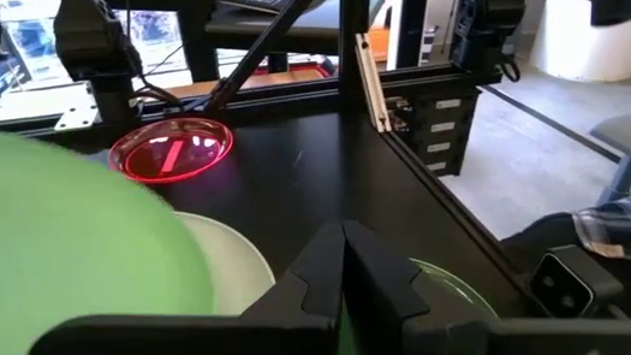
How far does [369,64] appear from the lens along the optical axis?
56.5 cm

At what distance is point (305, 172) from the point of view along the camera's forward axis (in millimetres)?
466

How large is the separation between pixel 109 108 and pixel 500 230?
1352 mm

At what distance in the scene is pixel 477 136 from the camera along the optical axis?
2.011 meters

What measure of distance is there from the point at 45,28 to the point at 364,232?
2.752 m

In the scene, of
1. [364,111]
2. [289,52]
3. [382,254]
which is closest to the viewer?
[382,254]

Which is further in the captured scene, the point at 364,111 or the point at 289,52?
the point at 289,52

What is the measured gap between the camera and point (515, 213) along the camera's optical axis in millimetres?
1514

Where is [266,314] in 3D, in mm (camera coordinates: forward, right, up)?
(57, -7, -20)

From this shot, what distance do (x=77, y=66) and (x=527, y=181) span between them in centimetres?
171.8

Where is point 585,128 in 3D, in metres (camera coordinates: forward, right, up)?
(2.071, 1.421, 0.259)

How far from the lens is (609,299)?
25.8 cm

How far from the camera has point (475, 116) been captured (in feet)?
7.190

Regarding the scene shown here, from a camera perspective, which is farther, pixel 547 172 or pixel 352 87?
pixel 547 172

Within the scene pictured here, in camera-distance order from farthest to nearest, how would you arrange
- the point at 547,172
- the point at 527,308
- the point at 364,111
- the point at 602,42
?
the point at 602,42
the point at 547,172
the point at 364,111
the point at 527,308

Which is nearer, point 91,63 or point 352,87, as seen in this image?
point 91,63

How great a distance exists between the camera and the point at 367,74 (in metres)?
0.563

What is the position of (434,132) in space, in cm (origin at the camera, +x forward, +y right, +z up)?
(68.9, 20.8, 7.8)

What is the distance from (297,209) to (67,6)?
37.2 centimetres

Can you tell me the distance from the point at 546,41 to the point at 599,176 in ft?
4.419

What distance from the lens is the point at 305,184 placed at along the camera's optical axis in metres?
0.445

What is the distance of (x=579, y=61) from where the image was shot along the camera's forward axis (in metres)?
2.515

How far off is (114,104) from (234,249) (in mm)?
326
